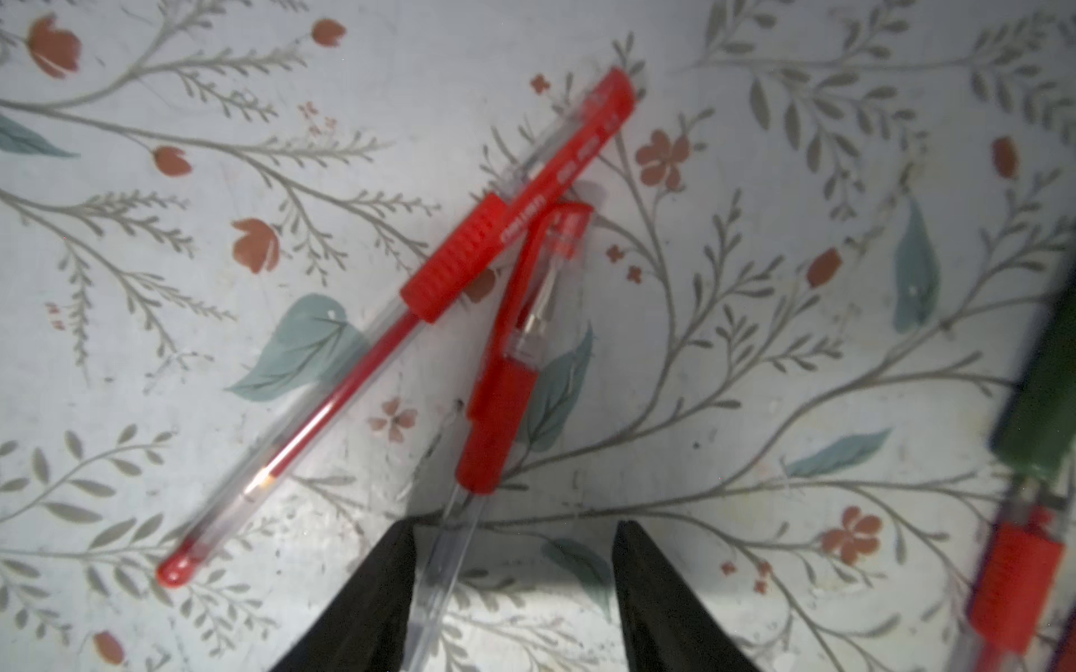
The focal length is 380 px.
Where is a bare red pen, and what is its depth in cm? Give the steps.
Position in the image: (539, 178)
Endpoints: (157, 575), (631, 82)
Size in the image = √((631 − 157)² + (575 − 82)²) = 684 px
Physical size ≈ 15.9 cm
Depth = focal length × physical size / size in the image = 380 × 15.9 / 684 = 8.8 cm
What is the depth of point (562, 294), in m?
0.091
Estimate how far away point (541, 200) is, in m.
0.085
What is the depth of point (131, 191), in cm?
8.5
